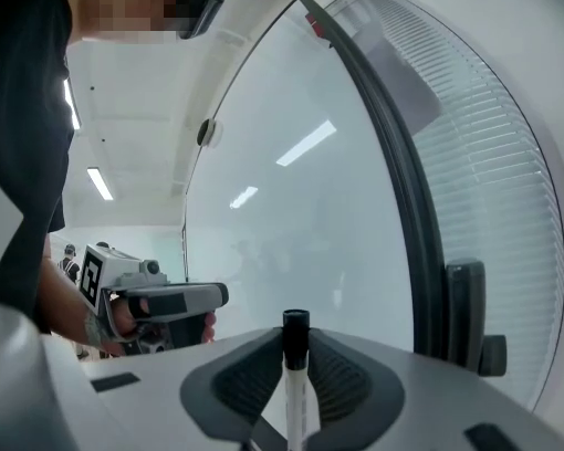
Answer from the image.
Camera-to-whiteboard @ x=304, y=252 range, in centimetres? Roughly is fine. 17 cm
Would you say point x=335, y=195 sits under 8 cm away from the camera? no
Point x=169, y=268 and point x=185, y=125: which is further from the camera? point x=169, y=268
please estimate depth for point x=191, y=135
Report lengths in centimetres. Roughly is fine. 277 cm
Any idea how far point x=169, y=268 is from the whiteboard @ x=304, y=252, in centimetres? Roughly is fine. 477 cm
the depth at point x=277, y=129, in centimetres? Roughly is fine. 23 cm
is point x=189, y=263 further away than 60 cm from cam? yes
